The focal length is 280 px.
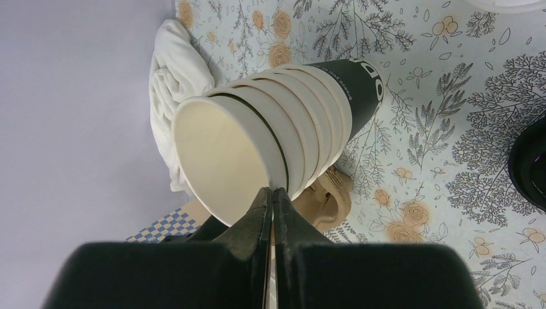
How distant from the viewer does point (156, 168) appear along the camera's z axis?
0.66 meters

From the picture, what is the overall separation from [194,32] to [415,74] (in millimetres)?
345

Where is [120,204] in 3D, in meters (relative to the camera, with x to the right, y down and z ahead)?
(-0.355, 0.107, 0.634)

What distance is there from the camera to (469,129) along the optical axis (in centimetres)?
23.8

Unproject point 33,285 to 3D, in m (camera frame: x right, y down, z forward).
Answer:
(-0.498, 0.262, 0.566)

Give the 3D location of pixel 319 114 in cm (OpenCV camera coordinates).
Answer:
(2.6, -2.5, 16.5)

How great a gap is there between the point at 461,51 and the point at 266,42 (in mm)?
215

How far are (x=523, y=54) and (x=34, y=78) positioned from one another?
1.801ft

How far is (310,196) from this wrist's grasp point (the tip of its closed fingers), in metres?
0.24

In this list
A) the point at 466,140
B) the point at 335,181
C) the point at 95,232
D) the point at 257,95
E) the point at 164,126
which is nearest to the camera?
the point at 257,95

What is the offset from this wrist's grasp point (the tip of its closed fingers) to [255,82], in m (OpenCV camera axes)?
(-0.011, -0.062, 0.010)

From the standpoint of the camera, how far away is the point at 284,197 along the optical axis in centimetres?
12.7

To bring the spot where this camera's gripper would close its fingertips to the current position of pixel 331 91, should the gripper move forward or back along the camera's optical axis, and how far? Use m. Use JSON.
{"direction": "forward", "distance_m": 0.032}

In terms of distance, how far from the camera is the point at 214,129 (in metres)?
0.19

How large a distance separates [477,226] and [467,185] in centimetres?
4.6

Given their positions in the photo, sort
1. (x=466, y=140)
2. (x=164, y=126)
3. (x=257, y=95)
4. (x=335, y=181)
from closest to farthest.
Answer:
1. (x=257, y=95)
2. (x=466, y=140)
3. (x=335, y=181)
4. (x=164, y=126)

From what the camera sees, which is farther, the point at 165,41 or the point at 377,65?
the point at 165,41

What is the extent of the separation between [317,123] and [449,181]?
0.18m

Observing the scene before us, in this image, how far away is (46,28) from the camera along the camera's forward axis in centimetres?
36.7

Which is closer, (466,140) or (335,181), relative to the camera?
(466,140)

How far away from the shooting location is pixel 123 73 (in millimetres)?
478

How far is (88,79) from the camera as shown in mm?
440

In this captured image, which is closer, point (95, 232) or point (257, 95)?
point (257, 95)

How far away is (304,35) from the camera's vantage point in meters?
0.31

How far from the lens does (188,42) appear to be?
0.44 m

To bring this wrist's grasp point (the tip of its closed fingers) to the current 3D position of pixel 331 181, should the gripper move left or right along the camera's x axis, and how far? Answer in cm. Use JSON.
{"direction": "right", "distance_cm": 6.1}

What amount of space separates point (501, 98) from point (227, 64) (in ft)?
1.11
